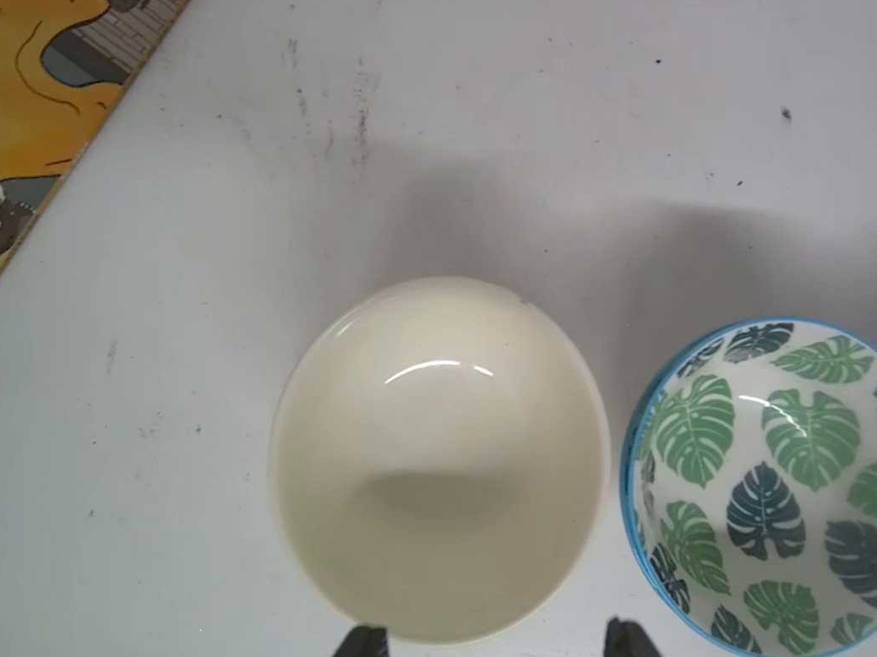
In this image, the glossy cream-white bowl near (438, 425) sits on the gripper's left.
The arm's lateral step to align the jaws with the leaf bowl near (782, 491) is 0.129 m right.
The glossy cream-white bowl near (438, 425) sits 0.240 m from the camera.
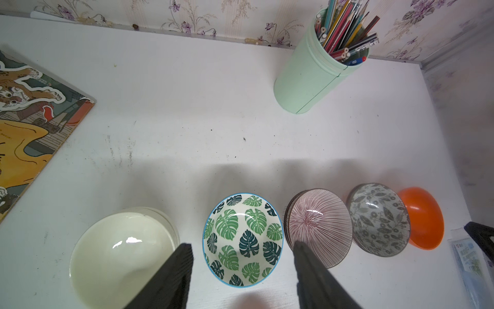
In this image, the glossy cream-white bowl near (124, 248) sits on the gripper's left.
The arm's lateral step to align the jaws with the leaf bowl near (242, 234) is 0.002 m left.
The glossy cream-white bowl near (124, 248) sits 0.239 m from the camera.
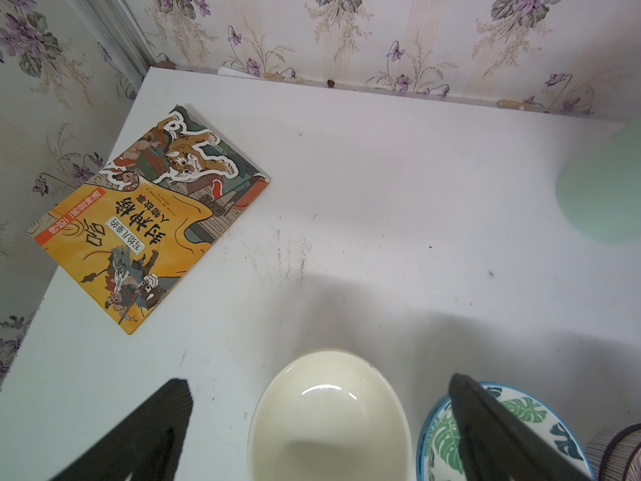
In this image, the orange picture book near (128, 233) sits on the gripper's left.
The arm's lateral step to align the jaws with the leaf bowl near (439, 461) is 0.100 m right.
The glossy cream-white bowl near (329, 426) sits 0.235 m from the camera.
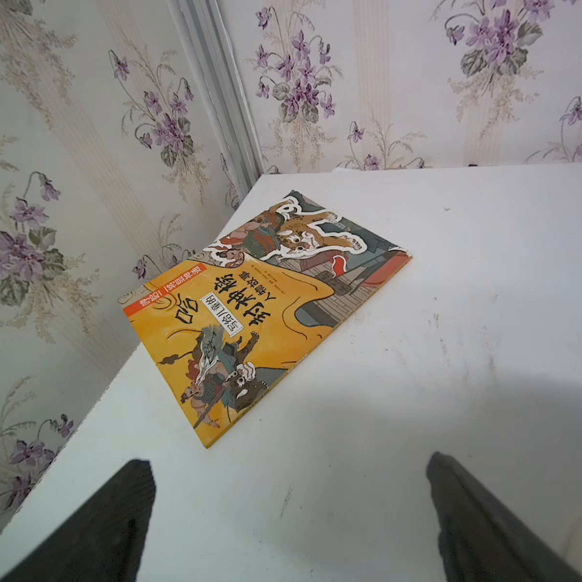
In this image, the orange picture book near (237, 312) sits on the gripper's left.
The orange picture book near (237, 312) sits 0.295 m from the camera.
